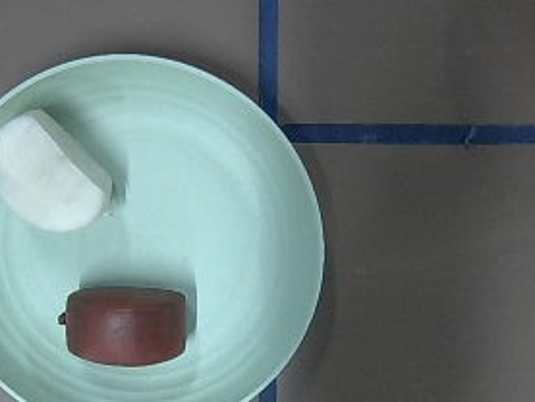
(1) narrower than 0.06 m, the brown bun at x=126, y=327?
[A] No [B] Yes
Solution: [B]
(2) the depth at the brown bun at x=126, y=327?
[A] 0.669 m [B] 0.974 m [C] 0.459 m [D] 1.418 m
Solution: [C]
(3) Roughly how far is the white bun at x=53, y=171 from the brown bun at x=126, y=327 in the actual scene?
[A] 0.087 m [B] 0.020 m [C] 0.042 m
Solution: [A]
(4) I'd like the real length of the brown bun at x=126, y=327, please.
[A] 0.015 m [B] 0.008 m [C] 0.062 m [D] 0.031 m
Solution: [C]
